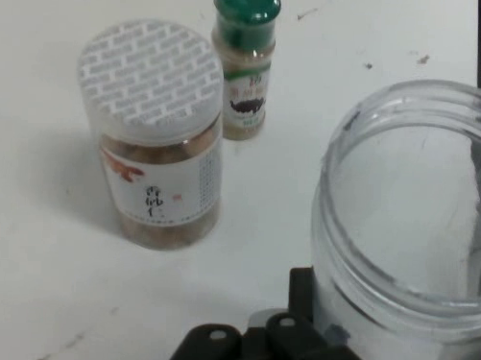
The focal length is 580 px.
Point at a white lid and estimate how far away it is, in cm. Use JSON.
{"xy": [149, 74], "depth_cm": 26.1}
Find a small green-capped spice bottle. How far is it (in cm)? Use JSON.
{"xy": [243, 33], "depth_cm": 32.1}
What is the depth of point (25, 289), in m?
0.325
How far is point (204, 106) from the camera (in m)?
0.258
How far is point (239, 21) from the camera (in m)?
0.315
